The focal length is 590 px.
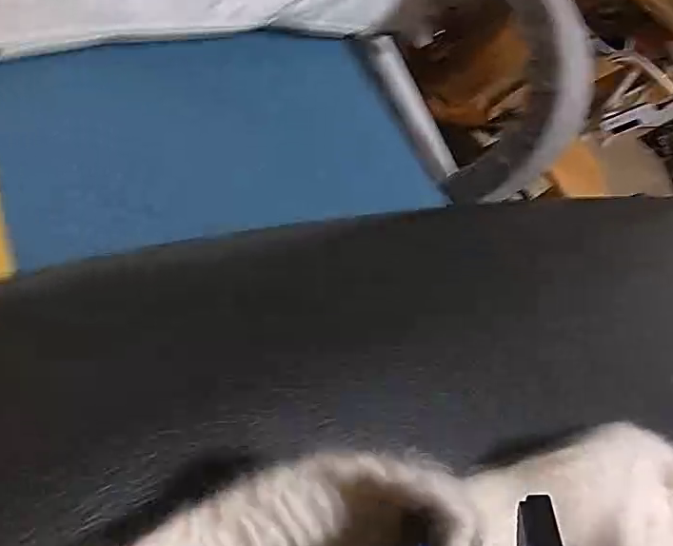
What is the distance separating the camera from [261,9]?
0.436 meters

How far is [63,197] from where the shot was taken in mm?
316

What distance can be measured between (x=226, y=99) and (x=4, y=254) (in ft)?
0.682

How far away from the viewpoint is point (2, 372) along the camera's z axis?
0.346 ft

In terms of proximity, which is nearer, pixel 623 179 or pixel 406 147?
pixel 406 147

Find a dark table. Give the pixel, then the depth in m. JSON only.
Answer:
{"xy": [207, 339], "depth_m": 0.136}

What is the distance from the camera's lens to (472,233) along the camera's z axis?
220mm

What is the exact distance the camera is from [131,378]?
121mm

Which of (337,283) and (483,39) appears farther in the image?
(483,39)

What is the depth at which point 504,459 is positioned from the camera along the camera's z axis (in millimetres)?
169

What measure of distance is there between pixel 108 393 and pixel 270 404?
1.55 inches

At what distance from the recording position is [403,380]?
0.535ft

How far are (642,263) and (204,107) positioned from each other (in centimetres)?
31.3

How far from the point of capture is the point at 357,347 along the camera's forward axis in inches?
6.28

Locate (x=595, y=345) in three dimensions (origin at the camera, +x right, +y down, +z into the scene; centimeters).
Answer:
(11.1, 3.0, 23.4)

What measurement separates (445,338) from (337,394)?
1.91 inches

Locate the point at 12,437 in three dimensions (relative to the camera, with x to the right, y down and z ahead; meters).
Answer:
(-0.065, 0.028, 0.100)

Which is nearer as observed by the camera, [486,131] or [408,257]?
[408,257]
